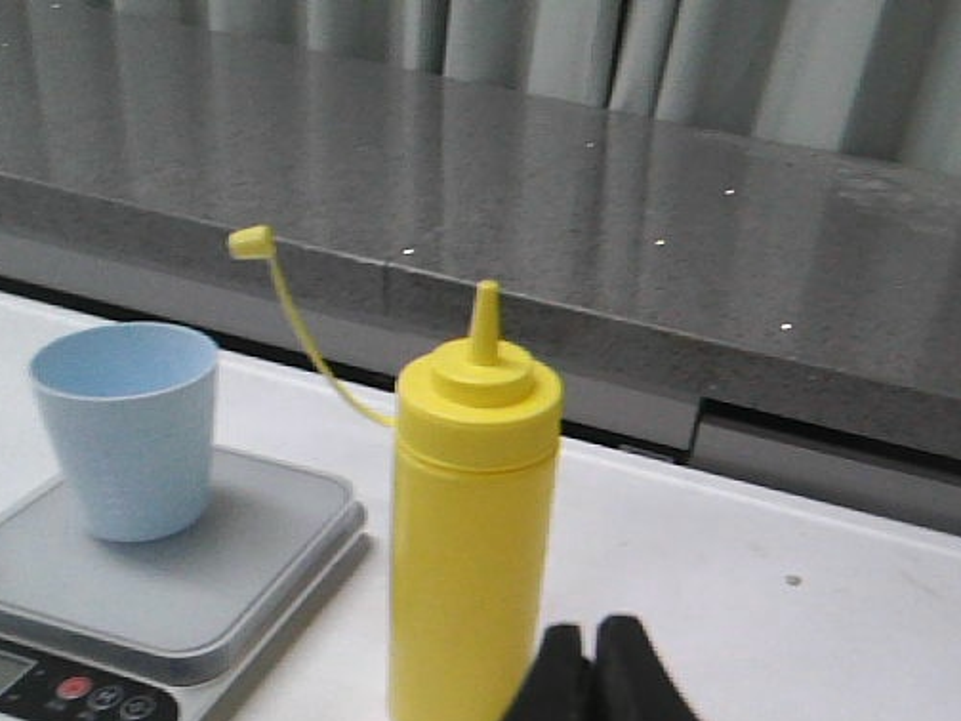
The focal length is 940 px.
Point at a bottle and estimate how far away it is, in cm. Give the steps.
Location: (479, 405)
Edges: (394, 513), (548, 519)
Size in the image = √((548 − 394)² + (519 − 513)²) = 154 px
True size ≈ 5.8 cm
Depth = focal length × true size ÷ size in the image = 940 × 5.8 ÷ 154 = 35.4 cm
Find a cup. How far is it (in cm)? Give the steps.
Location: (149, 491)
Edges: (123, 323), (123, 540)
Size in the image = 540 − 323 = 217 px
True size ≈ 10.0 cm
Depth = focal length × true size ÷ size in the image = 940 × 10.0 ÷ 217 = 43.3 cm
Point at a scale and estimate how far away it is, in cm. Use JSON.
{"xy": [121, 643], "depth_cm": 38.4}
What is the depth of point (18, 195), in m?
0.678
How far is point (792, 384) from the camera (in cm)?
57.0
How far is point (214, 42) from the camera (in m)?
1.180
